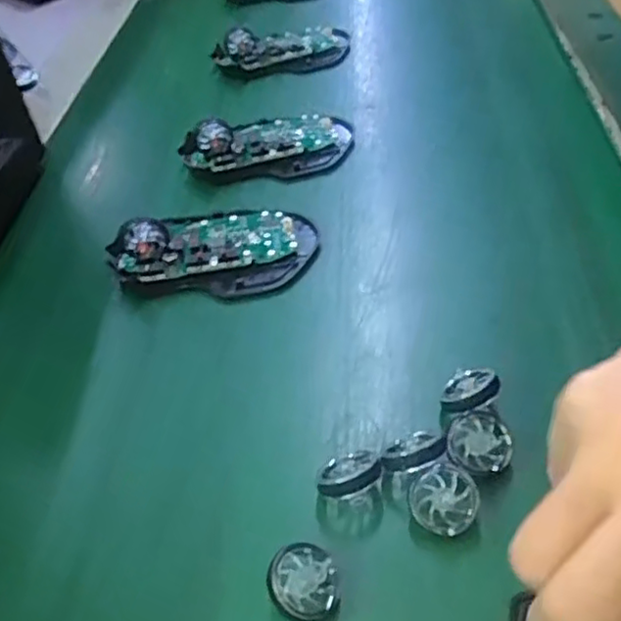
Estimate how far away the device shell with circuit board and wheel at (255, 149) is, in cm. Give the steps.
Edges: (177, 152), (354, 144)
Actual size ≈ 11.8 cm
Size in the image = √((354 − 177)² + (152 − 144)²) = 177 px
Focal length ≈ 660 px
Depth = focal length × actual size / size in the image = 660 × 11.8 / 177 = 44.0 cm
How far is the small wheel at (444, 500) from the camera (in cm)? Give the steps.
Edges: (445, 462), (444, 537)
Actual size ≈ 2.8 cm
Size in the image = √((445 − 444)² + (537 − 462)²) = 75 px
Depth = focal length × actual size / size in the image = 660 × 2.8 / 75 = 24.6 cm
